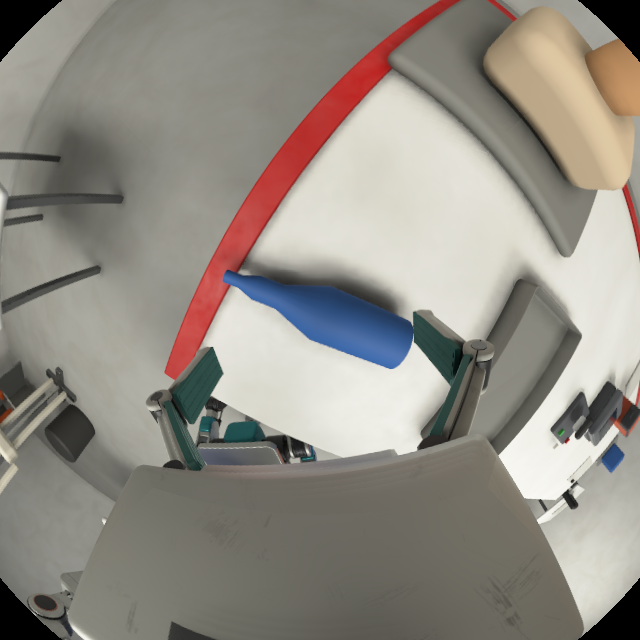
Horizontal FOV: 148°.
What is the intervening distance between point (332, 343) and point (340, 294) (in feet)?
0.181

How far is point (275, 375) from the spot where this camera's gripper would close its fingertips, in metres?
0.211

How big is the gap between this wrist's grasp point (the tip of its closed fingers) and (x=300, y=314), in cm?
9.8

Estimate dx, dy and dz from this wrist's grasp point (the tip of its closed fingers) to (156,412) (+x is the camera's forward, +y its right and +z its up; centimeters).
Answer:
(-6.4, -8.3, -3.3)

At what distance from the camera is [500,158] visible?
0.229 m

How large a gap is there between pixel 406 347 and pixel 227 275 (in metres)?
0.222

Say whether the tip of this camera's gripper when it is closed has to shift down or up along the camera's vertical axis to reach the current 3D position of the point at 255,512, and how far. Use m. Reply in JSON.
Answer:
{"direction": "down", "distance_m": 0.021}

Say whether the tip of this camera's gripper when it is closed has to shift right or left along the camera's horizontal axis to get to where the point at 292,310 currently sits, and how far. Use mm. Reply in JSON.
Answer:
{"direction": "left", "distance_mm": 25}

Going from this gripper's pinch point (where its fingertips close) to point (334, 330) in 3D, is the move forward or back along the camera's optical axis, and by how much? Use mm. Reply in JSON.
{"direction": "forward", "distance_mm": 92}

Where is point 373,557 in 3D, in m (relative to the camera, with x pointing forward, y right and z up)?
(0.026, 0.009, -0.039)

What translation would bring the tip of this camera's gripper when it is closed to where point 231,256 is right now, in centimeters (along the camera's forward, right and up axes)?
(11.6, -10.5, 9.6)

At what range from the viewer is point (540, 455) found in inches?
21.06

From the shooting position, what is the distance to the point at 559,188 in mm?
221

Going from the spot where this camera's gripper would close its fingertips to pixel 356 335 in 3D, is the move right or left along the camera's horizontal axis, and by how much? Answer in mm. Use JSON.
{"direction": "right", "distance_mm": 45}

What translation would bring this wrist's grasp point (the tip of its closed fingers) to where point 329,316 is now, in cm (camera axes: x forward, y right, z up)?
(8.8, 1.5, 2.1)

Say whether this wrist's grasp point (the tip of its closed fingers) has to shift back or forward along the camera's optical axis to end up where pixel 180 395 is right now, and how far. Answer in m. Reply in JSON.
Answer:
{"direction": "back", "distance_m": 0.053}

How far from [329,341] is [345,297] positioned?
0.052 m

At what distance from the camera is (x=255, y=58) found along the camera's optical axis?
664 millimetres

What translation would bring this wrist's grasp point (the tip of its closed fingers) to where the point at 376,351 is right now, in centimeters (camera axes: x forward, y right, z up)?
(10.3, 6.9, -1.8)

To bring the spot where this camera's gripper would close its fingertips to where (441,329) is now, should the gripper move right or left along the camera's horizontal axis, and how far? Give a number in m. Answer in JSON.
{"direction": "right", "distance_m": 0.074}
